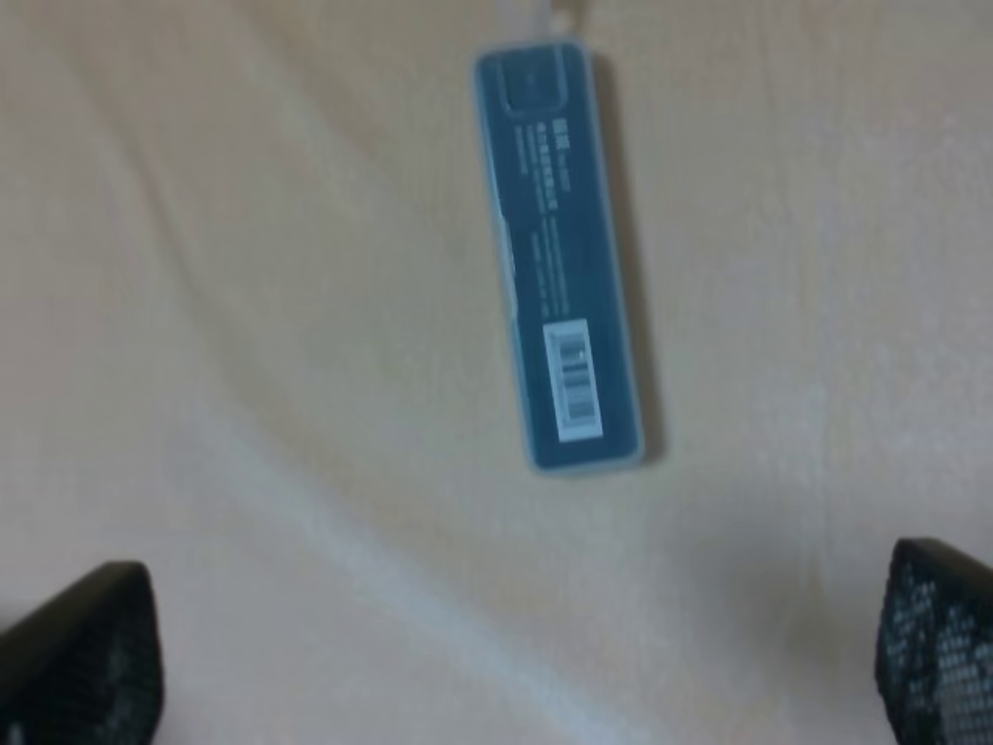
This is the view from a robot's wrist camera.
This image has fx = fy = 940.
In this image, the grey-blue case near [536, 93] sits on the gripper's right.
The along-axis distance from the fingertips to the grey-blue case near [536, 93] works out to 7.1 in.
